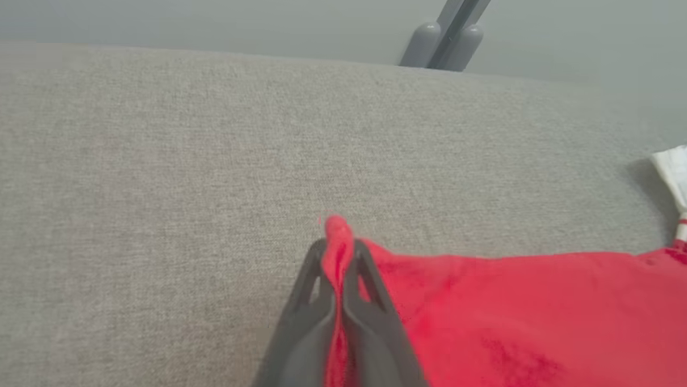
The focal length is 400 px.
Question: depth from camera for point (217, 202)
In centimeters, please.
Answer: Maybe 16.7 centimeters.

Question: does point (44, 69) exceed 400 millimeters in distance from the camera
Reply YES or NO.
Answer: NO

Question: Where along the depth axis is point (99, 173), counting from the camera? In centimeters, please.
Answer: Maybe 15.9 centimeters.

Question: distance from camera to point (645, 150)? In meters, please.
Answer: It's roughly 0.311 meters from the lens.

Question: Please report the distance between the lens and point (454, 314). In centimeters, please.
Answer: Close to 14.9 centimeters.

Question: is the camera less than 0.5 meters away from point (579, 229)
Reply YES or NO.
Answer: YES

